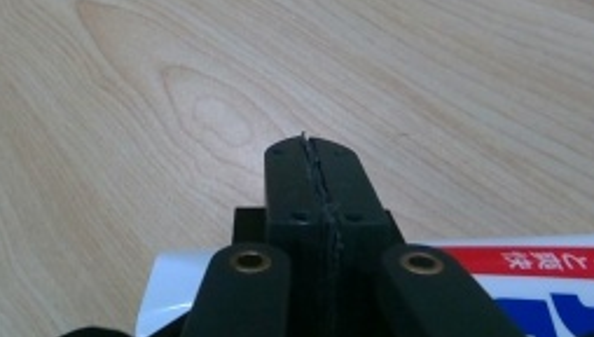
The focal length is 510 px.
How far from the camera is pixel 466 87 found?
0.518ft

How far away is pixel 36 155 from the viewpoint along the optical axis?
0.17 metres

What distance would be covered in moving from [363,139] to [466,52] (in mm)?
45

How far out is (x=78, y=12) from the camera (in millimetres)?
196

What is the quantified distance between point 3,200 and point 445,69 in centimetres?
14.9

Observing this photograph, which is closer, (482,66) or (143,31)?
(482,66)

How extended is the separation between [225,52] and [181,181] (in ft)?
0.17

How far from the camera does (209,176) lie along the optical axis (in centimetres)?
15.6

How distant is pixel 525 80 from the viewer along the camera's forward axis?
15.6 centimetres

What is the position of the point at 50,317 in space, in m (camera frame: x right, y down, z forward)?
(-0.071, 0.042, 0.142)

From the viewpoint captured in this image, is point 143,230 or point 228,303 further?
point 143,230

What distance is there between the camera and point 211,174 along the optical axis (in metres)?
0.16

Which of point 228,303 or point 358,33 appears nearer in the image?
point 228,303

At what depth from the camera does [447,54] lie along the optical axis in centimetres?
16.4

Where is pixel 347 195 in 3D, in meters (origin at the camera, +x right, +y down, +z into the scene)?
(0.009, 0.005, 0.090)

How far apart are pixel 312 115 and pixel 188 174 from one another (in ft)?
0.14

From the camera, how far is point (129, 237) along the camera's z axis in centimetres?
15.0
